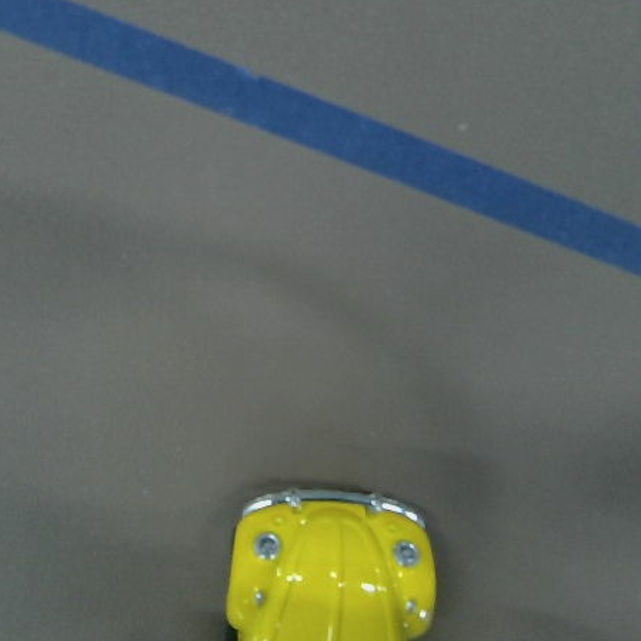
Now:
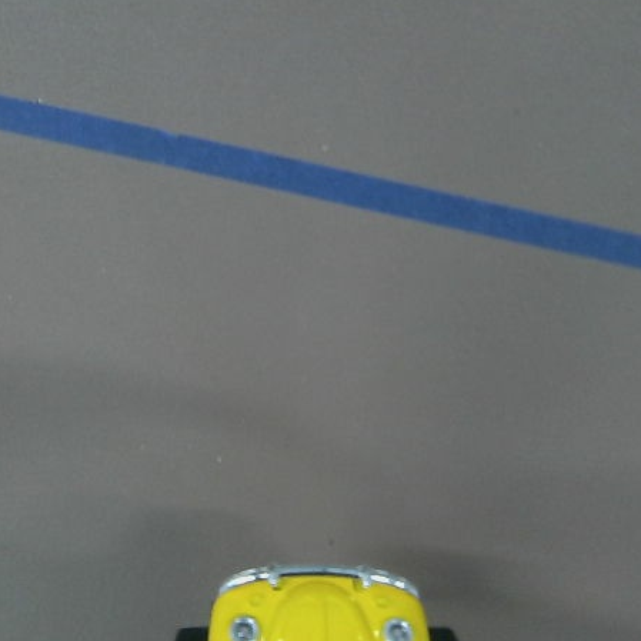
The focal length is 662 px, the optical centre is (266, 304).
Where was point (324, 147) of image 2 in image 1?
[460, 127]
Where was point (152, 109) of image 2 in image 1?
[227, 32]
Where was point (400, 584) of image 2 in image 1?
moved
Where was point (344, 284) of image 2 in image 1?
[446, 314]
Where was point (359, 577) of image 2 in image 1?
moved
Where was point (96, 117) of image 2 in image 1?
[143, 31]
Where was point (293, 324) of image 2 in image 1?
[368, 356]
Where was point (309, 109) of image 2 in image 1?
[450, 68]
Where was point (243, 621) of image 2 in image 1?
moved
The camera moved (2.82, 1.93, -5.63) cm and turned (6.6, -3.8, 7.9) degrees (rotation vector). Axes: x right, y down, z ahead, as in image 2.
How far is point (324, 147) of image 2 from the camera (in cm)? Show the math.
Same point in image 1: (460, 127)
Lens distortion: small
Corrected for the turn = (460, 127) rotated by (-6.6, 3.8, -7.9) degrees = (482, 176)
Parallax in x = 482 - 324 = 158 px
Pixels from centre = 482 - 266 = 216 px
Depth = (focal length · move right - pixels from centre · move ahead) / parallax = (662 · 2.82 - 216 · (-5.63)) / 158 = (1866.84 - (-1216.08)) / 158 = 3082.92 / 158 = 19.5 cm
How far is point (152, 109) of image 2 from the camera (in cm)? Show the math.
Same point in image 1: (227, 32)
Lens distortion: small
Corrected for the turn = (227, 32) rotated by (-6.6, 3.8, -7.9) degrees = (241, 123)
Parallax in x = 241 - 152 = 89 px
Pixels from centre = 241 - 266 = -25 px
Depth = (focal length · move right - pixels from centre · move ahead) / parallax = (662 · 2.82 - (-25) · (-5.63)) / 89 = (1866.84 - 140.75) / 89 = 1726.09 / 89 = 19.4 cm
